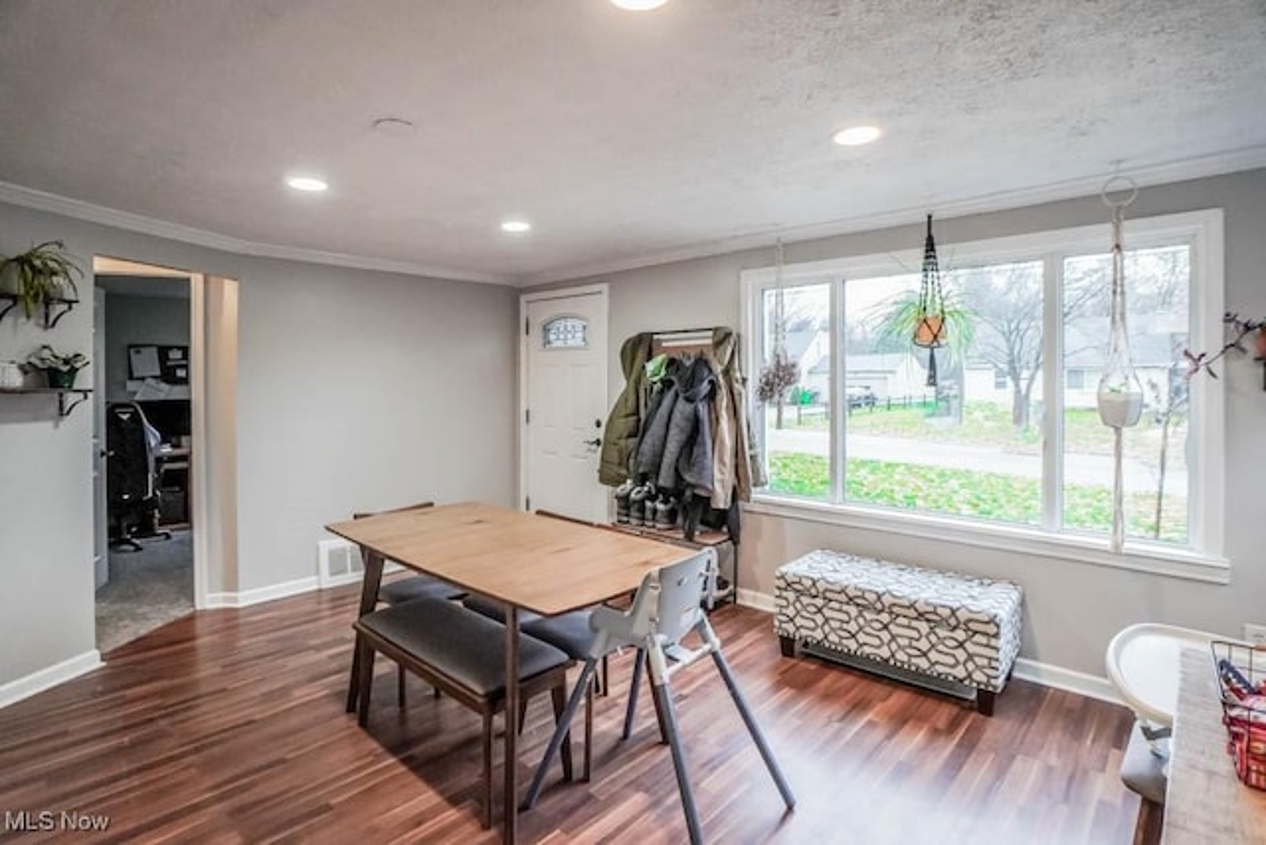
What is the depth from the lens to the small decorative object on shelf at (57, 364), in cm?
292.6
